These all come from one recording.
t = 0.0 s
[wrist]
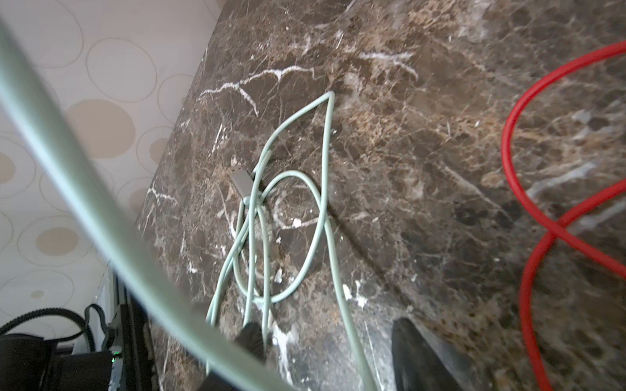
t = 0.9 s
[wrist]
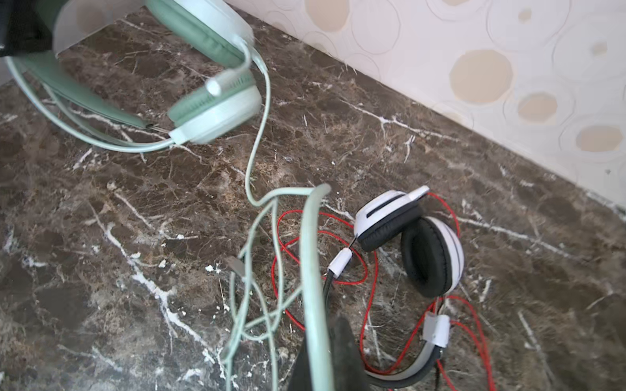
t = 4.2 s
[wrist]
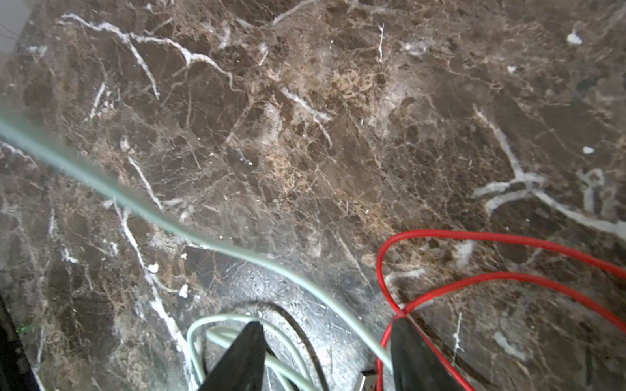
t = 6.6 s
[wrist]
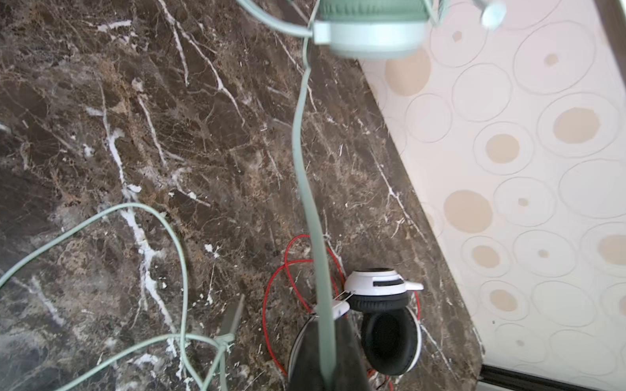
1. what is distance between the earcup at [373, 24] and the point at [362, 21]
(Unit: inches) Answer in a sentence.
Measured point to point, the earcup at [373, 24] and the point at [362, 21] are 0.4 inches apart.
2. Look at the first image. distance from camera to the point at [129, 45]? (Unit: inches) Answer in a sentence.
The scene depth at the point at [129, 45] is 19.5 inches.
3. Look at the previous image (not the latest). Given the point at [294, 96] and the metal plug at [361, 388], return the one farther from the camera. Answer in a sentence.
Of the point at [294, 96] and the metal plug at [361, 388], the camera is farther from the point at [294, 96].
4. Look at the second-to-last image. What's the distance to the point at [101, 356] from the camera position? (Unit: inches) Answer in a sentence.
The point at [101, 356] sits 10.0 inches from the camera.
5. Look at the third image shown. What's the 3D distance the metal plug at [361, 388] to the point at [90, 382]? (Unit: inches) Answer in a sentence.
The straight-line distance between the metal plug at [361, 388] and the point at [90, 382] is 10.0 inches.
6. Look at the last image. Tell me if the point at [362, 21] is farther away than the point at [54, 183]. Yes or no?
No.
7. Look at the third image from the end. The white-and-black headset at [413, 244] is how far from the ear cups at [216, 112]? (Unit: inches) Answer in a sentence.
In the real scene, the ear cups at [216, 112] and the white-and-black headset at [413, 244] are separated by 11.9 inches, point to point.
